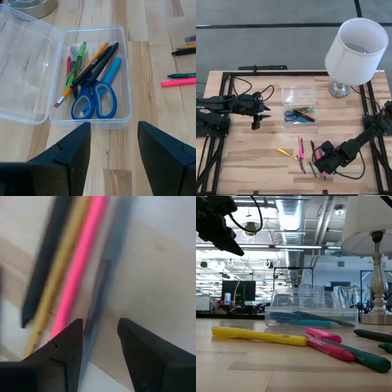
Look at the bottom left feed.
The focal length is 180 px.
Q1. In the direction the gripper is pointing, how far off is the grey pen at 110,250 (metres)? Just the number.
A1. 0.009

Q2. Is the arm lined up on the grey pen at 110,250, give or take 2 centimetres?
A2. nope

